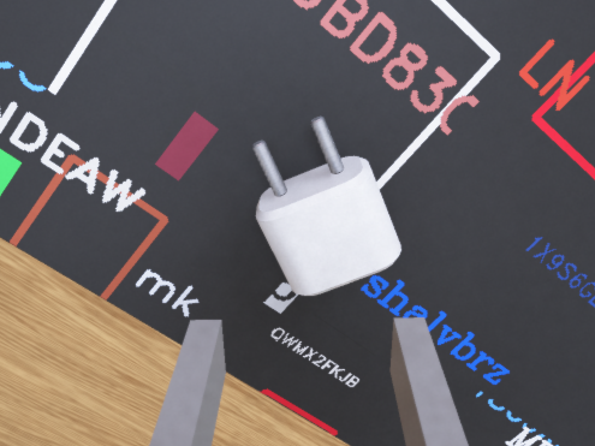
Report fingertip-to-charger at (x=326, y=220) range.
[A] 0.07 metres [B] 0.16 metres
A
Tell me the horizontal and vertical moves to align the end effector with the surface at (x=96, y=45).
[A] left 0.06 metres and down 0.04 metres [B] left 0.06 metres and up 0.04 metres [C] right 0.06 metres and down 0.04 metres [D] right 0.06 metres and up 0.04 metres
B
What's the sideways correction so the jaws line up with the surface at (x=61, y=182)?
[A] right 0.08 metres [B] left 0.08 metres
B
